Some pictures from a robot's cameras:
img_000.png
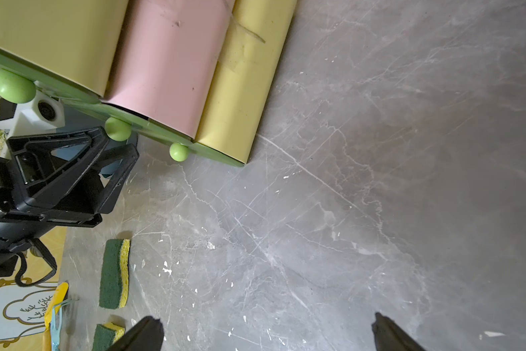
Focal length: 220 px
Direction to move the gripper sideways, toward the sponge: left.
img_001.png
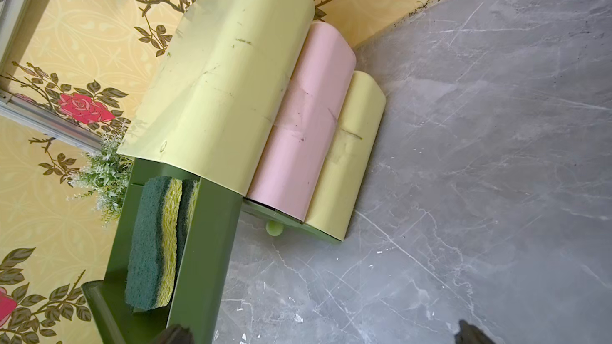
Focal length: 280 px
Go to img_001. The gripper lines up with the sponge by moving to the left.
